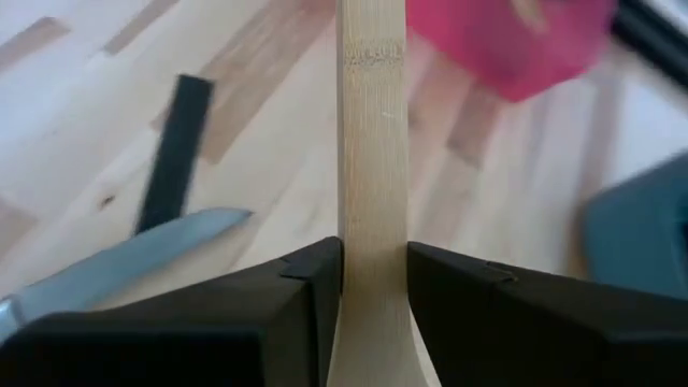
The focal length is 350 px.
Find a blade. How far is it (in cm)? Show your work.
Position in the image: (70, 290)
Opposite edges: (125, 242), (141, 276)
Size in the image = sqrt((141 - 125)^2 + (276 - 242)^2) = 38 px
True size: about 2.0 cm
Depth = focal length * true size / size in the image = 350 * 2.0 / 38 = 18.4 cm
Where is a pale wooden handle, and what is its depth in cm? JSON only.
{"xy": [376, 358], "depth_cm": 9.8}
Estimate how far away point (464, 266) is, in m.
0.07
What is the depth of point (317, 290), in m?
0.07
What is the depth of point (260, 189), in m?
0.22
